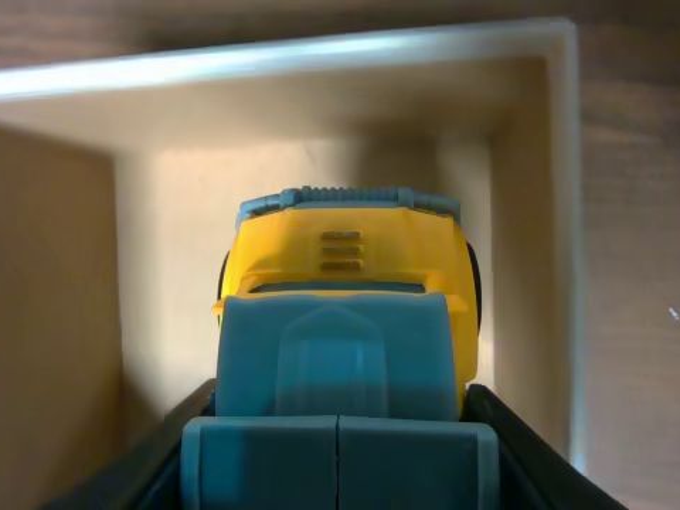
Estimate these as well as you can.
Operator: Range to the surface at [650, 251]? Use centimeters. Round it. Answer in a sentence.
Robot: From where the picture was taken, the surface at [650, 251] is about 19 centimeters away.
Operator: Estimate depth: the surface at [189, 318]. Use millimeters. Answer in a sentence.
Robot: The surface at [189, 318] is at a depth of 225 millimeters.
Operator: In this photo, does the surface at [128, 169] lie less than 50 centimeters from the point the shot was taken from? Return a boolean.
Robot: true
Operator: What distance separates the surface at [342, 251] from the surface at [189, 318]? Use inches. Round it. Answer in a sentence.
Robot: The Euclidean distance from the surface at [342, 251] to the surface at [189, 318] measures 6 inches.
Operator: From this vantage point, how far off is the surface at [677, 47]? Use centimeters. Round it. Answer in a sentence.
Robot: From where the picture was taken, the surface at [677, 47] is about 19 centimeters away.
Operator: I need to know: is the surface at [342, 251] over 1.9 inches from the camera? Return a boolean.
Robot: true
